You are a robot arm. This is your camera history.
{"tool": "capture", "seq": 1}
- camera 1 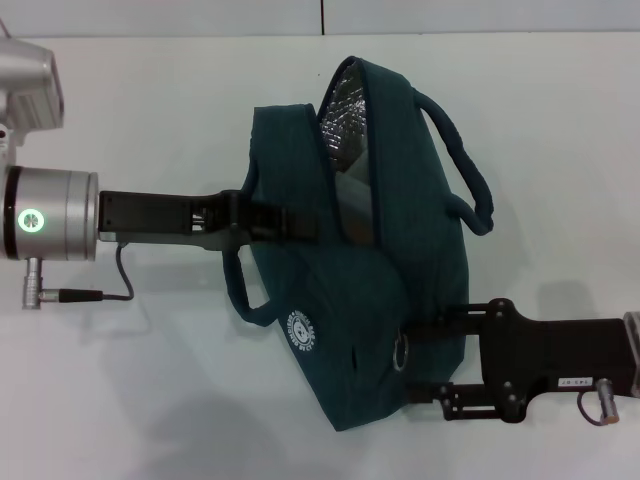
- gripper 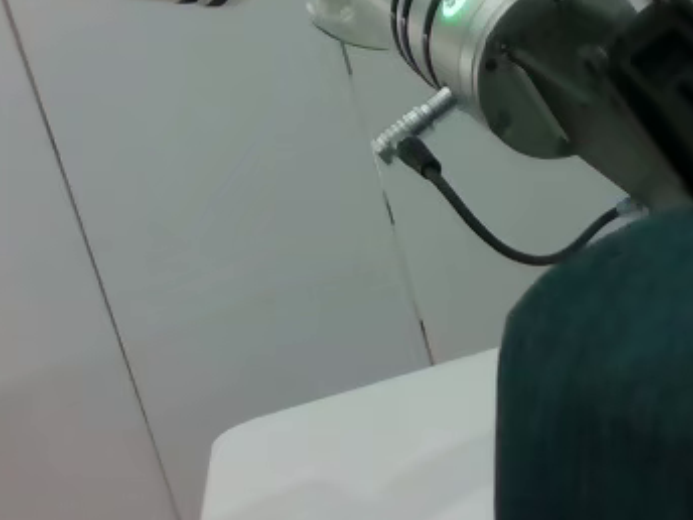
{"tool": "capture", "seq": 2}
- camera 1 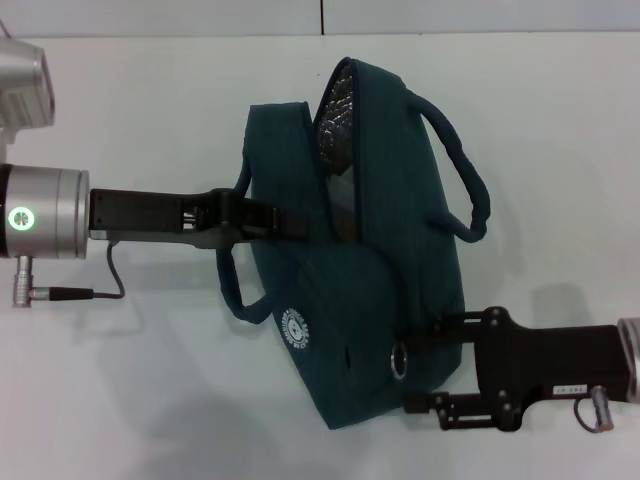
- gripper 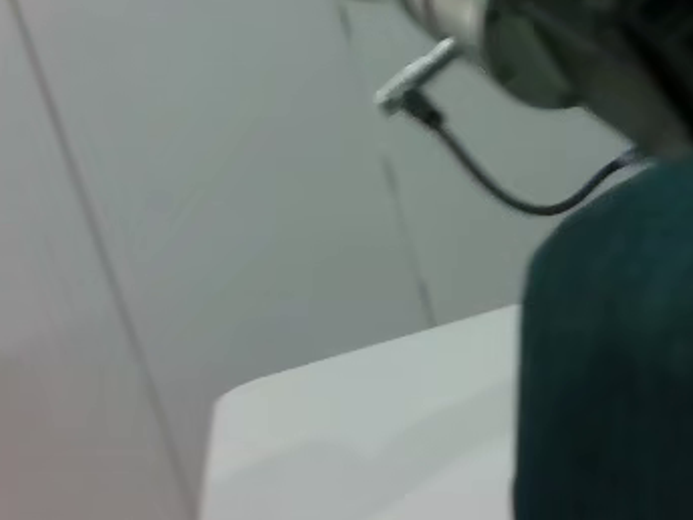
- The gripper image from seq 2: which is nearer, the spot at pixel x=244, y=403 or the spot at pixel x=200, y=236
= spot at pixel x=244, y=403
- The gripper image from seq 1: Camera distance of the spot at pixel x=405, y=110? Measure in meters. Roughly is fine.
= 1.5
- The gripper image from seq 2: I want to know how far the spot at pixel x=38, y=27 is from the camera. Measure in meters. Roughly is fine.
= 1.5
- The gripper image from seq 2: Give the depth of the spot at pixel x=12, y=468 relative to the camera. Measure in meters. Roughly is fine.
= 1.7
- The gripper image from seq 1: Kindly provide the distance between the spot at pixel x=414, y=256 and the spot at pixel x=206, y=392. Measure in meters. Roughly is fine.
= 0.3
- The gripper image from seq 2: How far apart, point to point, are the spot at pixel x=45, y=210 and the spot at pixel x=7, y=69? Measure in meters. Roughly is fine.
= 0.2
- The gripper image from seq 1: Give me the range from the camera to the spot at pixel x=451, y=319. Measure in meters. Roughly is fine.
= 1.6
